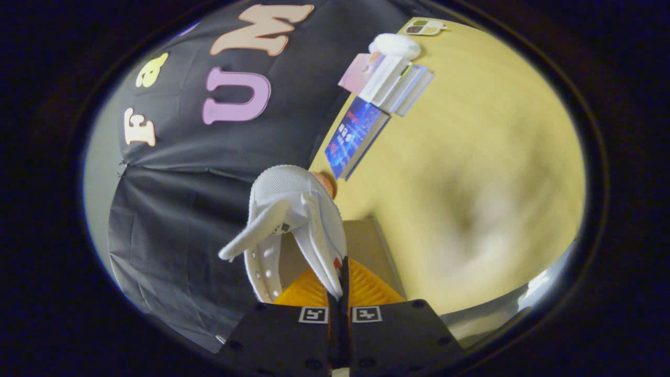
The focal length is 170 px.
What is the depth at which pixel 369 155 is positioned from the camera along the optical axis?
1.091 ft

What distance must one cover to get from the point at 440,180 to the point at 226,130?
0.862 meters

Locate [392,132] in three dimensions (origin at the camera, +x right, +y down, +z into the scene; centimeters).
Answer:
(9.5, -13.0, 28.1)

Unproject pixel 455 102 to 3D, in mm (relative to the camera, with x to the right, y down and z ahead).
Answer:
(168, -154, 169)

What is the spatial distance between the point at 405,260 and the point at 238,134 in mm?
863

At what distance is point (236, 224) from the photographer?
80.8 cm

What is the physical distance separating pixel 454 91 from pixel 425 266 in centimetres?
30.3

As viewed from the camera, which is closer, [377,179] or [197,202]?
[377,179]

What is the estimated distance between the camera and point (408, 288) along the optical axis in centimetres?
22.5

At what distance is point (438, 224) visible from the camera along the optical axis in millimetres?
202

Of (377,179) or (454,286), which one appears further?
(377,179)

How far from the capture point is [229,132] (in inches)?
25.57

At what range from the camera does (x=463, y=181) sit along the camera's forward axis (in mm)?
178

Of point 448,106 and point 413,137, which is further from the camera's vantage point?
point 413,137

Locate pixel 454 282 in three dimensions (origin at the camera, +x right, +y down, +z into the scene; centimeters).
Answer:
(15.4, 13.4, 16.3)

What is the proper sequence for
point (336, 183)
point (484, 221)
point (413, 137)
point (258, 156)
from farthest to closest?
point (258, 156), point (336, 183), point (413, 137), point (484, 221)

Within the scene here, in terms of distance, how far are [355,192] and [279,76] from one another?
0.603m

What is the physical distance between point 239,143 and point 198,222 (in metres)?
0.533

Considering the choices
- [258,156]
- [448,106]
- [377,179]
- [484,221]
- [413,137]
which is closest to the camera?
[484,221]

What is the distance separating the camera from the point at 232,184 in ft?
2.923

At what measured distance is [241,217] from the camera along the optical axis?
2.774ft

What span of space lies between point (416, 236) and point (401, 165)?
0.431ft

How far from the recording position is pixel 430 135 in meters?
0.217
